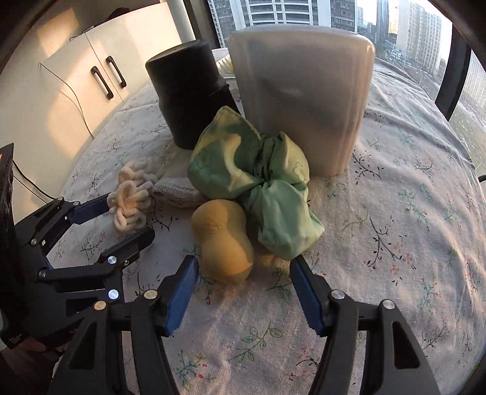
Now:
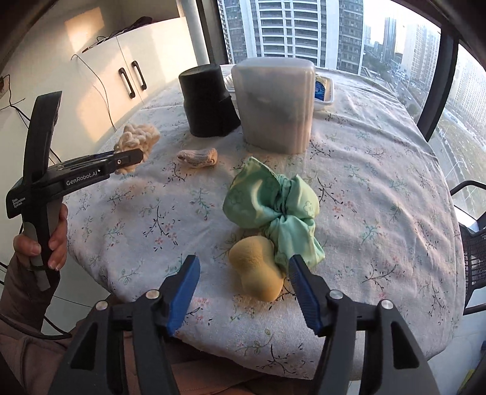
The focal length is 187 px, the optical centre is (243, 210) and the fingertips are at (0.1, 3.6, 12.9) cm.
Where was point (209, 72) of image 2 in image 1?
[193, 50]
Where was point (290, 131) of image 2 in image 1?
[331, 142]
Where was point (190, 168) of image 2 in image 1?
[175, 207]
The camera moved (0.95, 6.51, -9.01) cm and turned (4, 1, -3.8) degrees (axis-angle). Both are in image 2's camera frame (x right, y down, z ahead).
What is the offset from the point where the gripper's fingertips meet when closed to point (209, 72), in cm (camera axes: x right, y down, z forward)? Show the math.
In image 1: (193, 50)
Lens distortion: too large to triangulate
Depth by eye ≈ 21.2 cm
Right of the camera ≈ -4.9 cm
Down from the camera ≈ -20.0 cm
Offset = (right, down, depth) - fingertips = (-4.9, -20.0, 21.2) - (0.1, 3.6, 12.9) = (-5.0, -23.6, 8.3) cm
Is that point where the fingertips would close? no
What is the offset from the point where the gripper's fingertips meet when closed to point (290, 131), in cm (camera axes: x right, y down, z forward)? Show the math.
In image 1: (331, 142)
Lens distortion: too large to triangulate
Depth by eye ≈ 22.2 cm
Right of the camera ≈ 6.1 cm
Down from the camera ≈ -10.4 cm
Offset = (right, down, depth) - fingertips = (6.1, -10.4, 22.2) - (0.1, 3.6, 12.9) = (6.0, -14.0, 9.3) cm
Is that point where the fingertips would close? no
